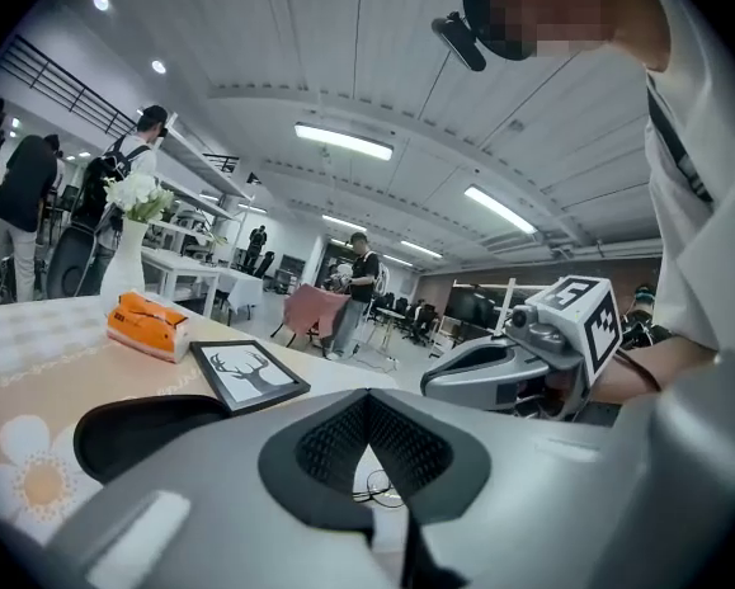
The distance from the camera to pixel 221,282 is 2.03 m.
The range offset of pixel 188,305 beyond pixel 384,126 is 0.45 m.
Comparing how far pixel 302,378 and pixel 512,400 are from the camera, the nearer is pixel 512,400.
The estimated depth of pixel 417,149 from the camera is 2.11 m.
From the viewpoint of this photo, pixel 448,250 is 4.71 m away.
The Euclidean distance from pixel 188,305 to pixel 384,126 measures 3.38 m.
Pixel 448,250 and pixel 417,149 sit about 3.08 m from each other.
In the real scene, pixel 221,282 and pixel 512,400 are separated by 2.71 m, point to point.
